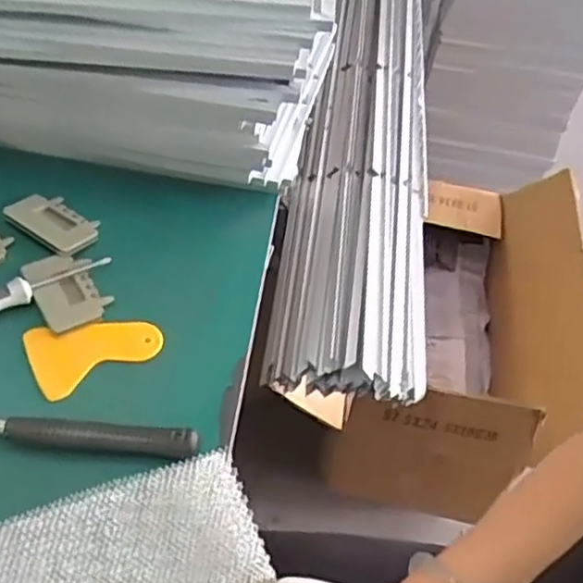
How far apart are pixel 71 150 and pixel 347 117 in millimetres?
485

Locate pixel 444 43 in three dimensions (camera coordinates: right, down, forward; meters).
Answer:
(0.325, -0.528, 1.471)

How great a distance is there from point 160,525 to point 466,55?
1.342 m

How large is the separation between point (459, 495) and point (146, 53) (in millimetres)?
740

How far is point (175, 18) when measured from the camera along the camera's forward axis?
52.4 cm

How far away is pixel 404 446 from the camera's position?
0.940 metres

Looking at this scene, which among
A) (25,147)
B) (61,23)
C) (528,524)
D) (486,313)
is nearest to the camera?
(528,524)

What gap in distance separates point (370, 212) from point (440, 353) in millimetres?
322

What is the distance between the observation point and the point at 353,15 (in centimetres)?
113.6

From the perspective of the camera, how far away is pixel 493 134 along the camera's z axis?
1616 millimetres

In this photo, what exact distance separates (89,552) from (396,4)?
118.1 cm

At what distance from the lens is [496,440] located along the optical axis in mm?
884

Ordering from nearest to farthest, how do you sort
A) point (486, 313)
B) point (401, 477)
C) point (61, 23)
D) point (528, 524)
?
point (528, 524), point (61, 23), point (401, 477), point (486, 313)

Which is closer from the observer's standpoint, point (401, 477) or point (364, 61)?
point (401, 477)

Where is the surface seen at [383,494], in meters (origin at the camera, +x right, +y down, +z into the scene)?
(0.139, 0.309, 1.050)

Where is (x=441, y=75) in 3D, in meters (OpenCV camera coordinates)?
(0.333, -0.481, 1.537)

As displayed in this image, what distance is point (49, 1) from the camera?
0.526 metres

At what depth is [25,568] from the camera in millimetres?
416

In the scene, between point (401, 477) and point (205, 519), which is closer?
point (205, 519)

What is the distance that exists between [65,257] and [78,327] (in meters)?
0.081

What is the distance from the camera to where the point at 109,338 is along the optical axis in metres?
0.535

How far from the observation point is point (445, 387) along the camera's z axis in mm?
1101

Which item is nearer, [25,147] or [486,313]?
[25,147]
